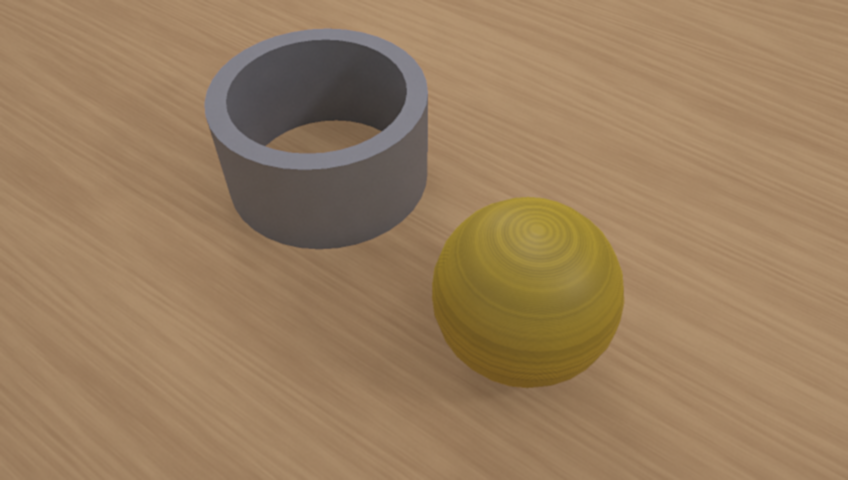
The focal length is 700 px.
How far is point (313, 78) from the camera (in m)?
0.334
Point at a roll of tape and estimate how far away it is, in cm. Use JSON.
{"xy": [314, 93], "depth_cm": 34.1}
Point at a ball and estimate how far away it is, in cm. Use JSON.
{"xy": [528, 292], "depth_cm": 21.3}
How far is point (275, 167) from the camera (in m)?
0.266
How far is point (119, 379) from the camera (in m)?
0.261
